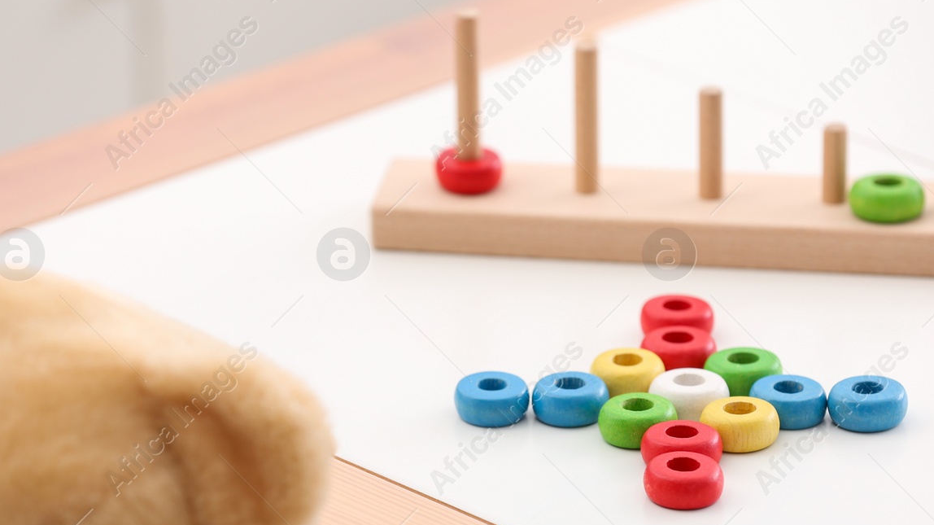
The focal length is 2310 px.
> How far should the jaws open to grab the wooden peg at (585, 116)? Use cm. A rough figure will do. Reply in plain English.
For the wooden peg at (585, 116), the width is 1 centimetre.
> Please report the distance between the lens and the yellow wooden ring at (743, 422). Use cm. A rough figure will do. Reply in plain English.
From the viewpoint of this photo, the yellow wooden ring at (743, 422) is 80 centimetres away.
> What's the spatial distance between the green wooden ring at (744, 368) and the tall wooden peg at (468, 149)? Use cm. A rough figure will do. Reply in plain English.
Going straight from the green wooden ring at (744, 368) to the tall wooden peg at (468, 149) covers 21 centimetres.
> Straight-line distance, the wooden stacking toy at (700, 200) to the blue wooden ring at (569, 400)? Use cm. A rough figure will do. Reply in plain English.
From the wooden stacking toy at (700, 200) to the blue wooden ring at (569, 400) it is 19 centimetres.
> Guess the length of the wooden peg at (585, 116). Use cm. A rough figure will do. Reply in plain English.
The estimate for the length of the wooden peg at (585, 116) is 7 centimetres.
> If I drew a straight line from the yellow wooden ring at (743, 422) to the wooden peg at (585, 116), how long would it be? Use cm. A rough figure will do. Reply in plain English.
Measured point to point, the yellow wooden ring at (743, 422) and the wooden peg at (585, 116) are 24 centimetres apart.
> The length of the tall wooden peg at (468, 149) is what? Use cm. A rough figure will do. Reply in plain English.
At full length, the tall wooden peg at (468, 149) measures close to 8 centimetres.
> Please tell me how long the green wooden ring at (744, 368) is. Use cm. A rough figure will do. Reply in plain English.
The span of the green wooden ring at (744, 368) along its longest direction is 3 centimetres.
